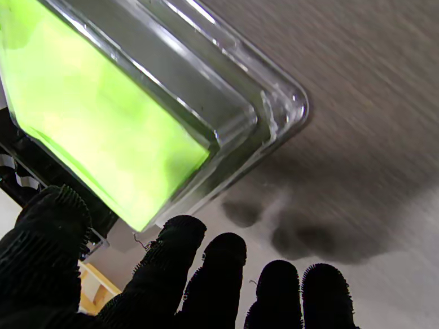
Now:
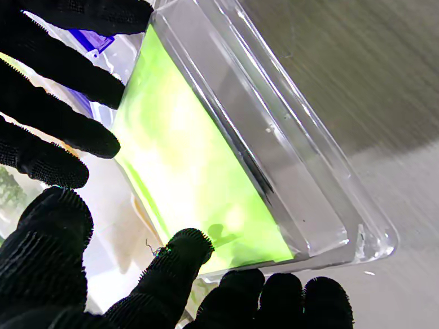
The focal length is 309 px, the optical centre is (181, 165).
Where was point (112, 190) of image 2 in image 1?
[1, 228]
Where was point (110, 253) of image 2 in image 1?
out of view
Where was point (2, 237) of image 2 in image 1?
out of view
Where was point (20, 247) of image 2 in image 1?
on the gripper
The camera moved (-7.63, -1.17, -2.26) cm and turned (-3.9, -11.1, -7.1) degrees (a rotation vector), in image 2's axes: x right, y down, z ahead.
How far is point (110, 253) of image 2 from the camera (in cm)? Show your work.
Match in image 1: out of view, so can't triangulate
Estimated depth ≈ 56.9 cm
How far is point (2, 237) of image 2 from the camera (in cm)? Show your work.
Match in image 1: out of view, so can't triangulate
Estimated depth ≈ 51.6 cm
